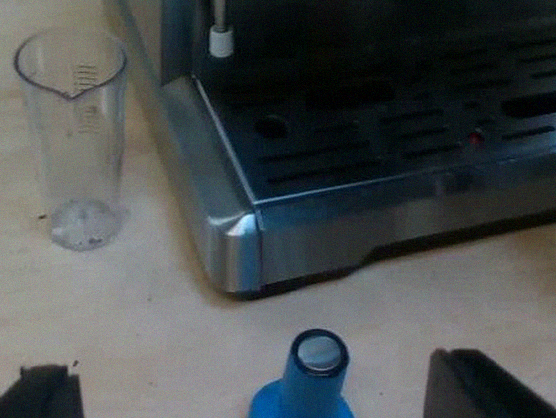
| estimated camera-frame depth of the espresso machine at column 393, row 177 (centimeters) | 43.3 |
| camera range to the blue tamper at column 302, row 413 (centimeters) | 34.3 |
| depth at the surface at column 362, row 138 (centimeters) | 45.1 |
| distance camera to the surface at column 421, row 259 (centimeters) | 46.9 |
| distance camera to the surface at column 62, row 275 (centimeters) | 43.1 |
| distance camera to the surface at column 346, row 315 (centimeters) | 43.4 |
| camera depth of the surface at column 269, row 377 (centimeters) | 40.1 |
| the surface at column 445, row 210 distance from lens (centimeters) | 44.1 |
